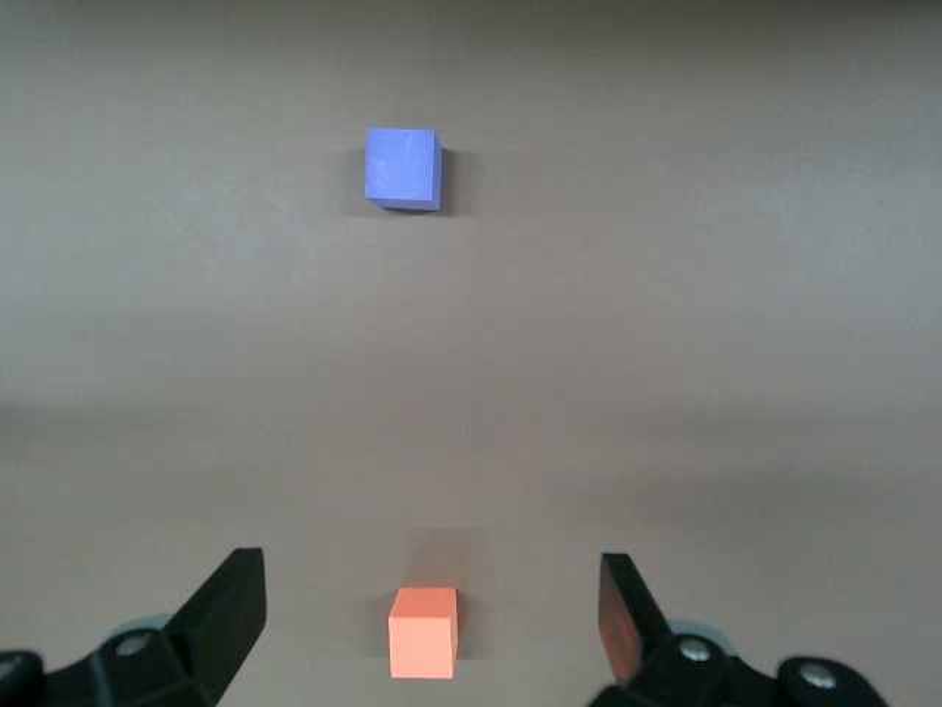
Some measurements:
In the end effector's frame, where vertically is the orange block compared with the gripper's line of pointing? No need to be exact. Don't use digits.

down twenty-five centimetres

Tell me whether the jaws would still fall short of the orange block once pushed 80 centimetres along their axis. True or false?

false

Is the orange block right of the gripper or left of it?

left

